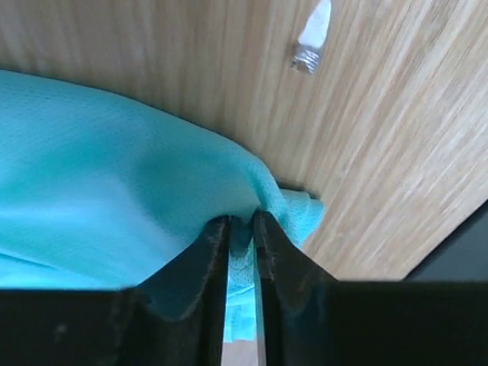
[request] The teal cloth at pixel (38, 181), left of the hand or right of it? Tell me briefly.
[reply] Should be left.
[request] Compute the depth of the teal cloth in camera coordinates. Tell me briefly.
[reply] Roughly 14.0 centimetres.
